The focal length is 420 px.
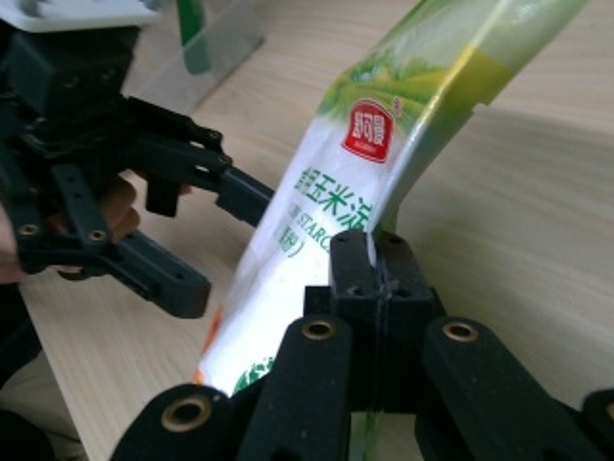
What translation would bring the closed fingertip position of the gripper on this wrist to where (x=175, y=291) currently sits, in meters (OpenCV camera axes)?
(-0.063, 0.016, 0.048)

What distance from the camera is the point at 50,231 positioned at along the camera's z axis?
167 mm

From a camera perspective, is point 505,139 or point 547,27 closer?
point 547,27

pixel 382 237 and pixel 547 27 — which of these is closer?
pixel 547 27

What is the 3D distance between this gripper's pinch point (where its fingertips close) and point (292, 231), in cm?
5.0

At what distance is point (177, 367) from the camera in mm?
248

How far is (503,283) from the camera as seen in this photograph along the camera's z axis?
189 mm

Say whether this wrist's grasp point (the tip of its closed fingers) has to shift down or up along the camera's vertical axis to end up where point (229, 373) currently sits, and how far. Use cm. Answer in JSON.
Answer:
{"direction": "down", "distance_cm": 4.3}

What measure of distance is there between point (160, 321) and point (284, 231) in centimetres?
15.5

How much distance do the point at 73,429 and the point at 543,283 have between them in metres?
0.413

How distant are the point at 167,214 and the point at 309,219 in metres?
0.126

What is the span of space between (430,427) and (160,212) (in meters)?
0.207

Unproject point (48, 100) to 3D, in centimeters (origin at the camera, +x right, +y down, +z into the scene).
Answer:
(-11.0, -5.6, 18.2)

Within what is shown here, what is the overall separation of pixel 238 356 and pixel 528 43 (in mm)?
125

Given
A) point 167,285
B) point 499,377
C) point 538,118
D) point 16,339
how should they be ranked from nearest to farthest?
point 499,377 < point 167,285 < point 538,118 < point 16,339

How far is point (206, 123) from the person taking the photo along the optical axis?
0.394m

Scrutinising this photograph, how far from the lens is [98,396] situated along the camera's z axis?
0.263 meters

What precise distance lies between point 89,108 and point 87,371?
174mm

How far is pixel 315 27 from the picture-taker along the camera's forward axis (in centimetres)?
40.7

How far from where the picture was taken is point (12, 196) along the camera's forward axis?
168mm

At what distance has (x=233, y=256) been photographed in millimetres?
279

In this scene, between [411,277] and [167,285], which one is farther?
[167,285]

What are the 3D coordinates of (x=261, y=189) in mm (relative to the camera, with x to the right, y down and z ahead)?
(-23, -21, 215)

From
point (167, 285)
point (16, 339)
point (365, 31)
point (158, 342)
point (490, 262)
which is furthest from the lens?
point (16, 339)

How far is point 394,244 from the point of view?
9.9 cm

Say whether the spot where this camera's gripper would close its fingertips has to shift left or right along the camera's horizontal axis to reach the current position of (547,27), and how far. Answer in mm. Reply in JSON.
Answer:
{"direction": "right", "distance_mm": 37}

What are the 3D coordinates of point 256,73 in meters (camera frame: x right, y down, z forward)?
(-0.049, -0.152, 0.407)
